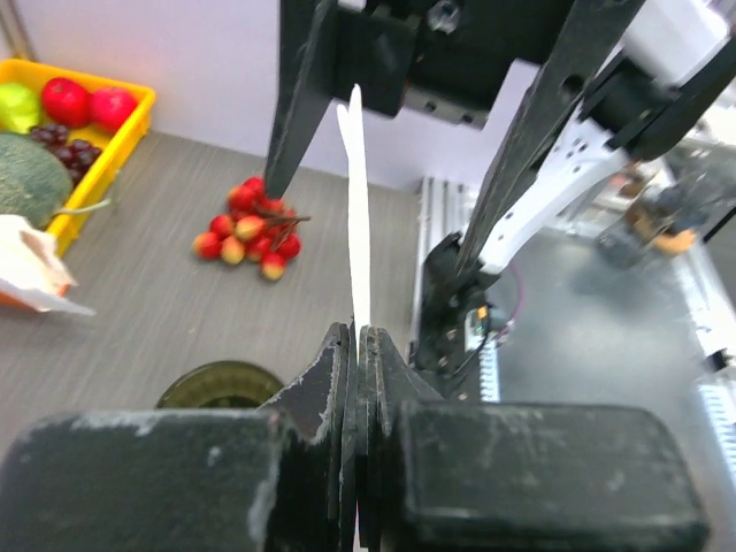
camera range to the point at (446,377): 61 centimetres.
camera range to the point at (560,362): 67 centimetres.
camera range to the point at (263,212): 65 centimetres.
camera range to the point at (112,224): 66 centimetres.
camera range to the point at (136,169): 74 centimetres.
